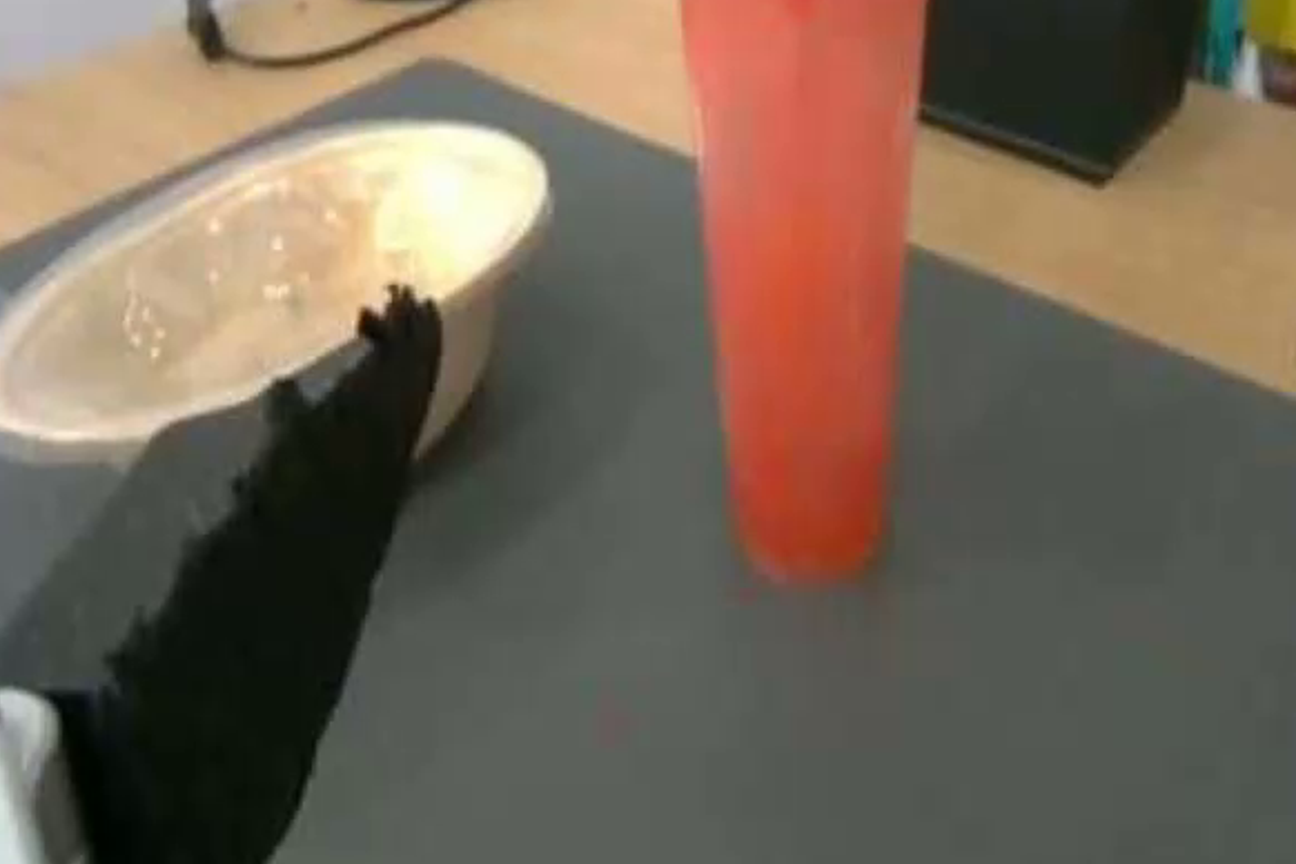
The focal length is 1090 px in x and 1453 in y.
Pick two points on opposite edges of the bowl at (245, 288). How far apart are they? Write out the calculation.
True size ≈ 17.5 cm
Opposite edges: (12, 297), (509, 279)
Size in pixels = √((509 - 12)² + (297 - 279)²) = 497 px
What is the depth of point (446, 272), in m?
0.465
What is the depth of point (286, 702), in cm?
9.2
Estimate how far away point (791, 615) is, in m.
0.375
